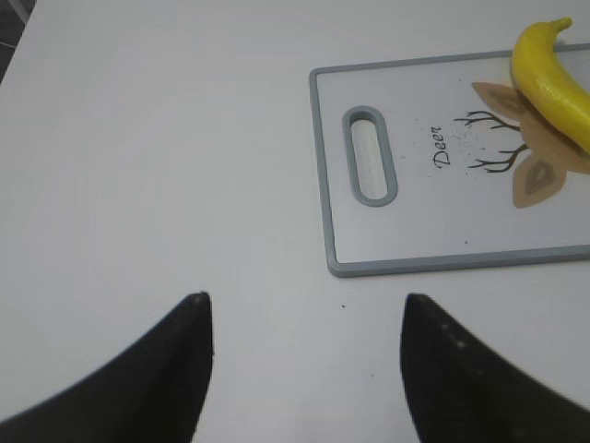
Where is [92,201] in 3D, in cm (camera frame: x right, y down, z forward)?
(-18.5, -0.6, 41.0)

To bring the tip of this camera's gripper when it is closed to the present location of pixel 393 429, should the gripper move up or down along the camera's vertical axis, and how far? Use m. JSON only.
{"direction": "down", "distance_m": 0.116}

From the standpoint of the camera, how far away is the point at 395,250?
36.3 cm

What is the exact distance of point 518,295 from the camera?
1.138 ft

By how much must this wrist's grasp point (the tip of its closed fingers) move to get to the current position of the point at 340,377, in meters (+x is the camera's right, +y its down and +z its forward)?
(0.028, 0.088, 0.203)

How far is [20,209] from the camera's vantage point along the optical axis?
1.345ft

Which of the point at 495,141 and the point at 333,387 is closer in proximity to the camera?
the point at 333,387

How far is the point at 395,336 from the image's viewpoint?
0.34 metres

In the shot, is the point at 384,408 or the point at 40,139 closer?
the point at 384,408

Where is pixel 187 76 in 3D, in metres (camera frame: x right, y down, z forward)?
(-0.117, -0.140, 0.484)

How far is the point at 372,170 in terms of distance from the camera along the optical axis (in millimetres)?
407

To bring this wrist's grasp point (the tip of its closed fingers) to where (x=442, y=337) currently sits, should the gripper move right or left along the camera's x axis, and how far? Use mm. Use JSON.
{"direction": "right", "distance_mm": 28}

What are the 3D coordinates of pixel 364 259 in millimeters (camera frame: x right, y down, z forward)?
(53, 41, 361)

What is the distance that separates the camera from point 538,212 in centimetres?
37.4

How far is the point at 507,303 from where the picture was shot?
1.129ft

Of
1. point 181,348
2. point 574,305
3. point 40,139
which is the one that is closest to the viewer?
point 181,348

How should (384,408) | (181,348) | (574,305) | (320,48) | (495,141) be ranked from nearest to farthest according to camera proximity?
(181,348), (384,408), (574,305), (495,141), (320,48)

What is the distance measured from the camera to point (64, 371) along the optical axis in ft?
1.10

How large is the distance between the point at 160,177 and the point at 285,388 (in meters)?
0.22

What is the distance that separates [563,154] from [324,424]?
0.995ft

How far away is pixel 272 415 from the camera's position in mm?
313

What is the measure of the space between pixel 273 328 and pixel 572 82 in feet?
1.09

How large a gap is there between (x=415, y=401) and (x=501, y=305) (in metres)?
0.27

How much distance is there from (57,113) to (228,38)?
0.646ft

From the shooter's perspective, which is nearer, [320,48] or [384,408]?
[384,408]

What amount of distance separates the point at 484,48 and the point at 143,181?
37.1 centimetres

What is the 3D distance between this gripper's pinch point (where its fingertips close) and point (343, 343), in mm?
227
